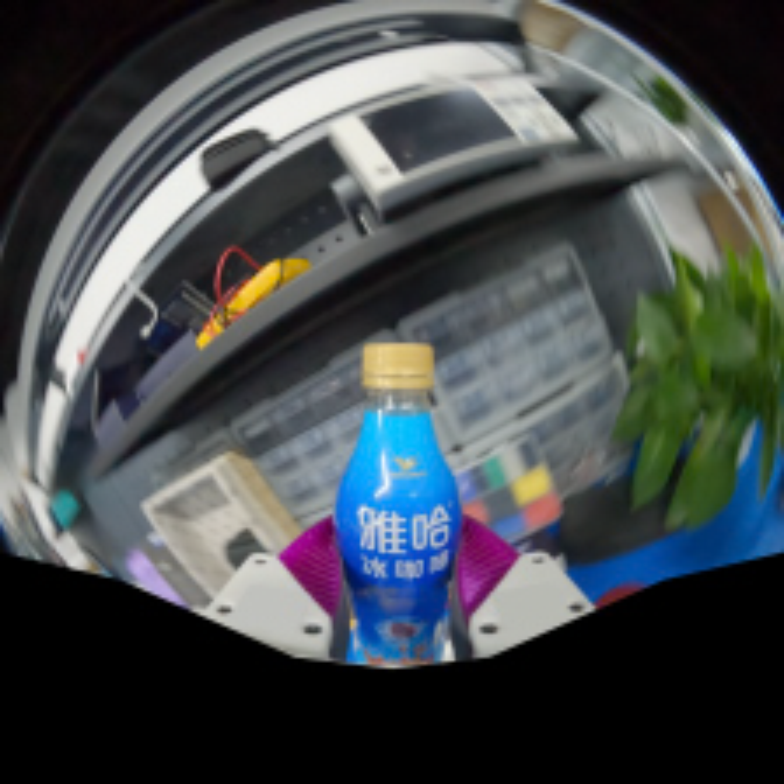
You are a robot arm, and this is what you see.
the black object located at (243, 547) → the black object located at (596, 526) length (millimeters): 474
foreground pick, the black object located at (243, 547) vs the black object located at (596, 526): black object located at (596, 526)
